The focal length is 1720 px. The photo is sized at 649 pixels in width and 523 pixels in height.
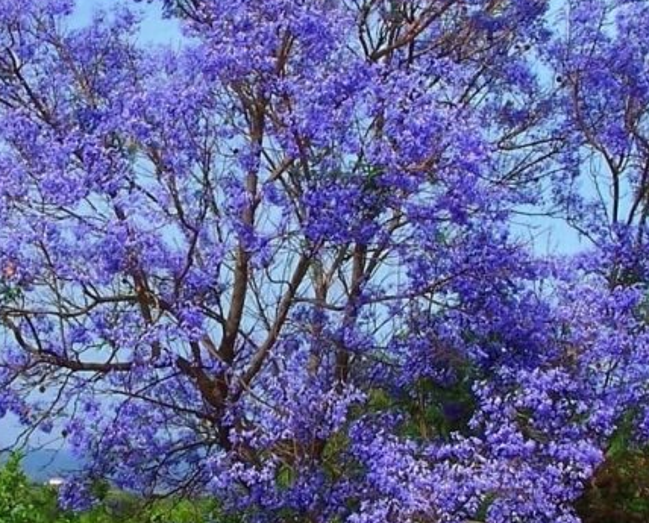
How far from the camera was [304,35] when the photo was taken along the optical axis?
1463 centimetres

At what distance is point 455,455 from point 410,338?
1.14m

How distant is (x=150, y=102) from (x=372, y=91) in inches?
75.9

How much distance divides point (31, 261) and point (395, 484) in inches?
139

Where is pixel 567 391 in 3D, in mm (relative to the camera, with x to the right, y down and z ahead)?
(2069, 1108, 14648)

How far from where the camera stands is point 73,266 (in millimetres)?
14377

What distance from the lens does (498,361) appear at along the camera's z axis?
1480 cm

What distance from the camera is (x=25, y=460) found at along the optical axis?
15326 millimetres

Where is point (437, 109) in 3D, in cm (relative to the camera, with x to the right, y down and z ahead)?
(94, -126, 1432)

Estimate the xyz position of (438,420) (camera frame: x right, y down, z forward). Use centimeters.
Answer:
(102, 141, 1529)

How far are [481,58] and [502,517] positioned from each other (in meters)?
4.53

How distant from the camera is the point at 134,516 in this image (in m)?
17.9

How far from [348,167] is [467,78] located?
212 cm

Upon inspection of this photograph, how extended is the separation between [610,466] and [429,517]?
2543 millimetres

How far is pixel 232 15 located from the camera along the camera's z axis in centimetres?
1481

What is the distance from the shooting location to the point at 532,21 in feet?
53.0

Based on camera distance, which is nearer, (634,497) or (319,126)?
(319,126)

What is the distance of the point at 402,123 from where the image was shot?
14176 mm

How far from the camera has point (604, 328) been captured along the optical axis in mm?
14685
